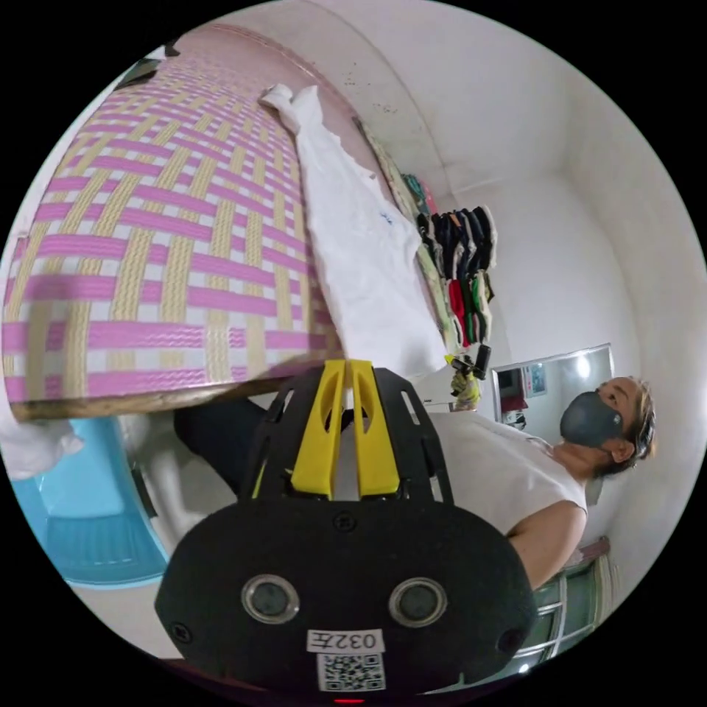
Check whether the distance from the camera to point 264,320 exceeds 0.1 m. yes
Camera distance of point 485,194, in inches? about 79.0 in
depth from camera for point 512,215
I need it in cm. about 187.0 cm
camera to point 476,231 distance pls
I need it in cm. about 109.6 cm
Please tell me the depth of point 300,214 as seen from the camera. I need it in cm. about 27.5 cm
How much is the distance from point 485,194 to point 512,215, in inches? about 19.6 in
